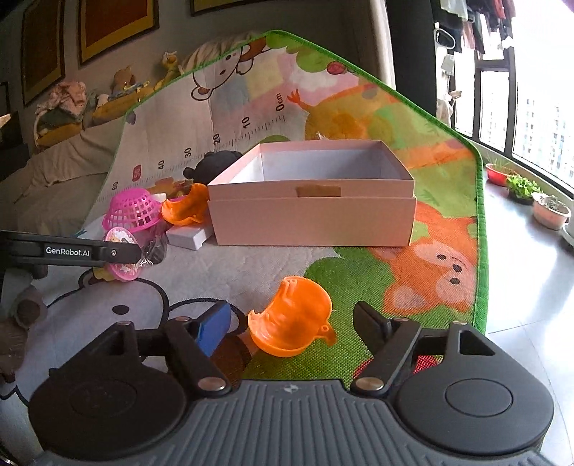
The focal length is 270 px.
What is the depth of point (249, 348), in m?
0.166
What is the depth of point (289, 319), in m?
0.138
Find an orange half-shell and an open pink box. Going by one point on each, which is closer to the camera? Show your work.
Orange half-shell: pixel (290, 315), depth ≈ 13.9 cm
Open pink box: pixel (312, 222), depth ≈ 24.7 cm
Comparison: 13.9 < 24.7
Answer: orange half-shell
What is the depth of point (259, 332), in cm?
12.9
